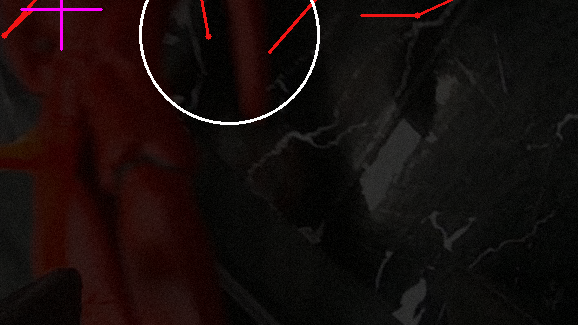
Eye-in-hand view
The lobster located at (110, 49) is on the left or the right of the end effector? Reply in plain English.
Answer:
The lateral correction needed for the lobster located at (110, 49) is to the left.
